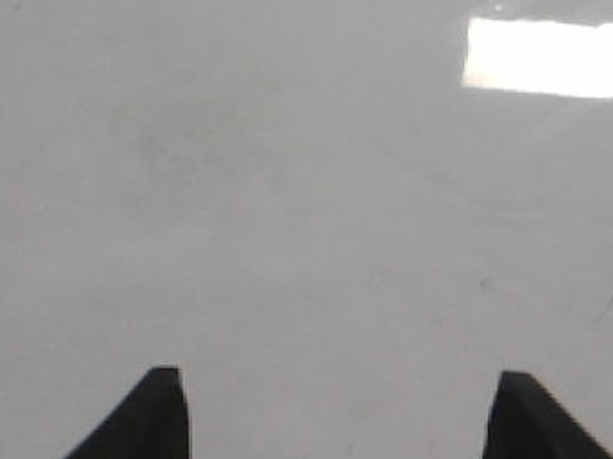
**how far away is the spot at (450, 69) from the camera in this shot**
270 millimeters

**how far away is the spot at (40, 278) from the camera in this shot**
259 millimeters

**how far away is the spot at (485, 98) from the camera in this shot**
267 millimeters

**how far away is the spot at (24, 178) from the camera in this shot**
265 millimeters

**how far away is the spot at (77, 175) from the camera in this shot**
265 millimeters

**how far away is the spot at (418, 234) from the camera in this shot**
259 millimeters

